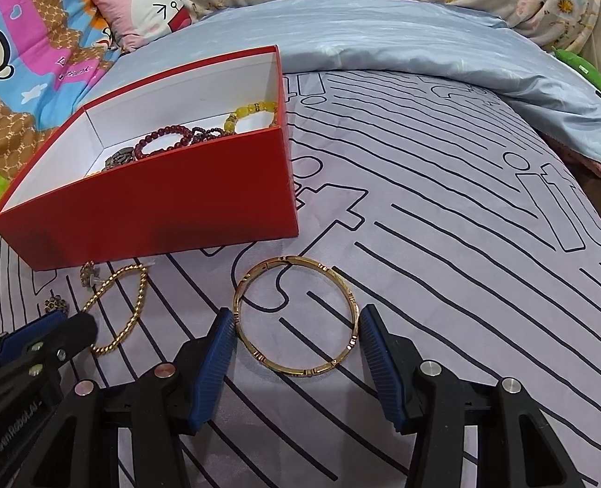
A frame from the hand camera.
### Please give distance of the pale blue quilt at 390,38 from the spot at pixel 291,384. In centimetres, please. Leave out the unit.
47.0

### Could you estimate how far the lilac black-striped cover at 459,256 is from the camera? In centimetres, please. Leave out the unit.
13.7

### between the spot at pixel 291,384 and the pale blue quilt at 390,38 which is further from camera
pale blue quilt at 390,38

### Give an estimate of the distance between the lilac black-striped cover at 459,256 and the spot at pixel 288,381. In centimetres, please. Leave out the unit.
10.7

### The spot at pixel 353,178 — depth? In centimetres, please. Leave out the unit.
18.5

